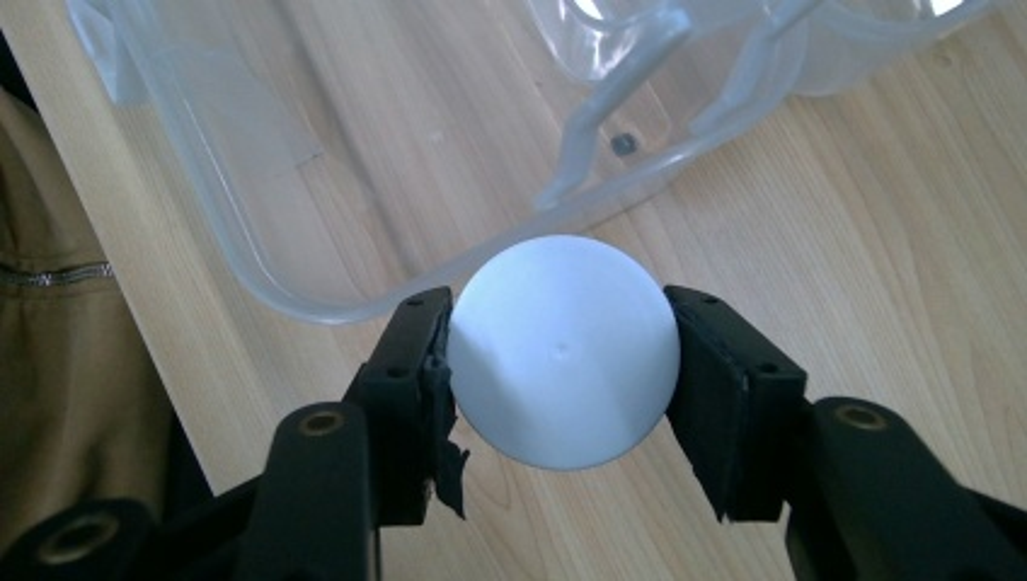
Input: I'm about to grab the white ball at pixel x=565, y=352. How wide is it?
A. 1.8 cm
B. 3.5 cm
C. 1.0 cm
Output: B. 3.5 cm
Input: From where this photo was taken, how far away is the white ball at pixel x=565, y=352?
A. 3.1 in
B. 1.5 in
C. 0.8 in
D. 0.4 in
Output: A. 3.1 in
